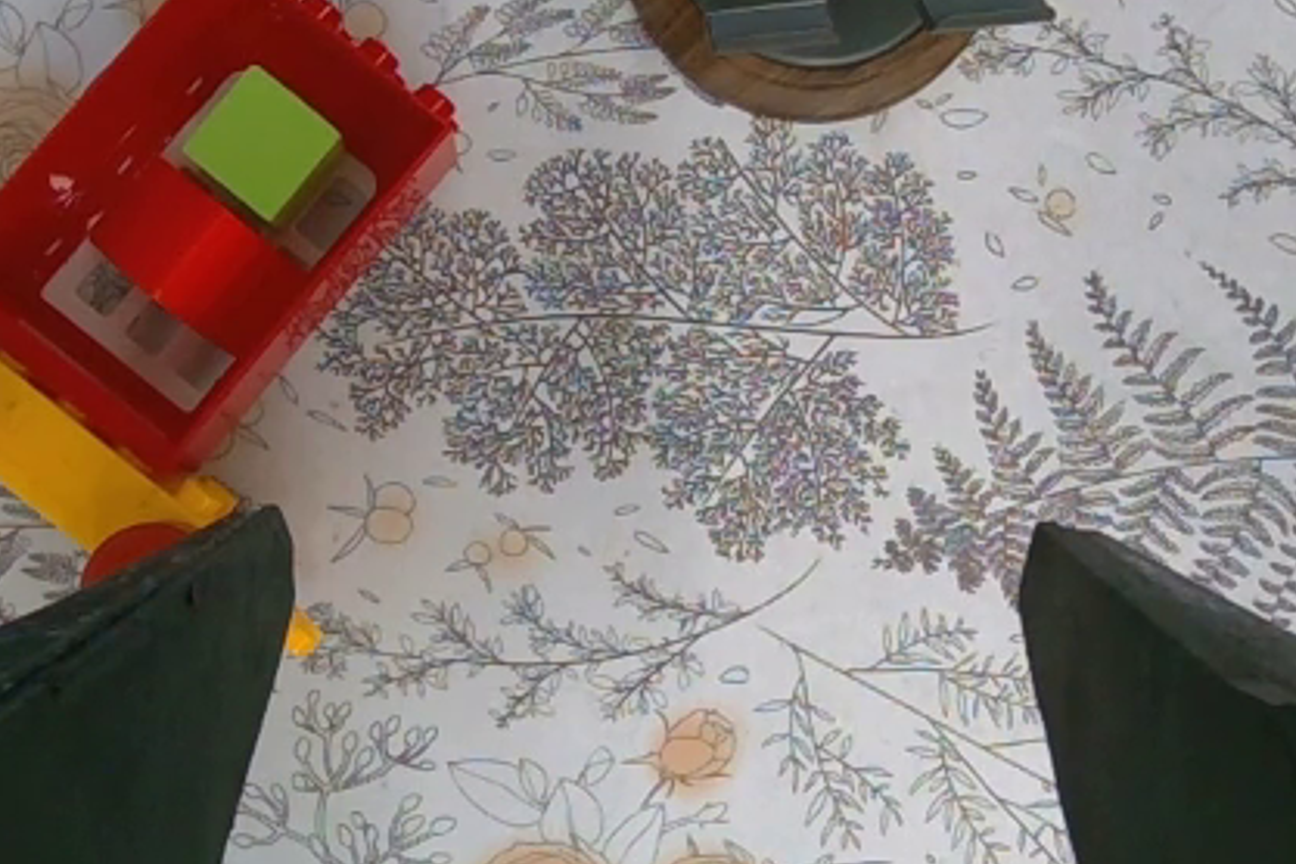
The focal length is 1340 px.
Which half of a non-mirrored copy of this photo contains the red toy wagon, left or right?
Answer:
Left
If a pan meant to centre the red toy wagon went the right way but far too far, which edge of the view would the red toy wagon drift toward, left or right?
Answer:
Right
